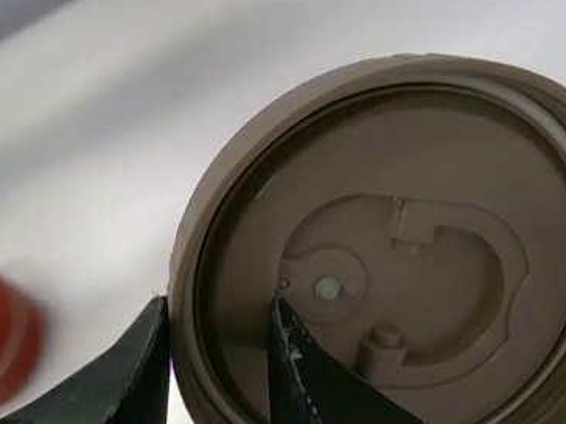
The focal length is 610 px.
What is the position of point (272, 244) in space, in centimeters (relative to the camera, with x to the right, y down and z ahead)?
(-0.3, 0.8, 14.4)

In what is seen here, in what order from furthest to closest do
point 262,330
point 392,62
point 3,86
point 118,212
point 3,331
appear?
point 3,86
point 118,212
point 3,331
point 262,330
point 392,62

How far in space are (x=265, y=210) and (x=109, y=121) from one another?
1.633ft

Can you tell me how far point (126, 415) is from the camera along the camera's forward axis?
0.08 meters

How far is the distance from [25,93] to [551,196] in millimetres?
636

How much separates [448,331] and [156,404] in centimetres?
8.8

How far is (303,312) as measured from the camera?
0.504 ft

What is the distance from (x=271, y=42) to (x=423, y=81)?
0.47 m

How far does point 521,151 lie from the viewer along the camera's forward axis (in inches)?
5.80

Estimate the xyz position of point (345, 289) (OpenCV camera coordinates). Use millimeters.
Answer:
(15, 20, 154)

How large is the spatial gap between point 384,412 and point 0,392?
17.91 inches

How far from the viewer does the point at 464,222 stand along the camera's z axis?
150mm

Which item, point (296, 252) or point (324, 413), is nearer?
point (324, 413)

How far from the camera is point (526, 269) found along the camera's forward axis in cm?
15.8

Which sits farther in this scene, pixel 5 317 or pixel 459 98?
pixel 5 317

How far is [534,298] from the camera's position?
0.16 m

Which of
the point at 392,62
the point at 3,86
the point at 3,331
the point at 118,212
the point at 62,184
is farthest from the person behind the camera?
the point at 3,86

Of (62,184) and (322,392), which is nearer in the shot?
(322,392)

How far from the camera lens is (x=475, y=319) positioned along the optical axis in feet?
0.54

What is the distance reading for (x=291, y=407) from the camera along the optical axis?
104mm

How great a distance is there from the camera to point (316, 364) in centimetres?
10.5

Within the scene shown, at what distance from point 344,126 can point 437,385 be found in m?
0.08

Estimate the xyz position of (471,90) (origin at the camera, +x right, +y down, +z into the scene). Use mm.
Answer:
(41, -27, 138)
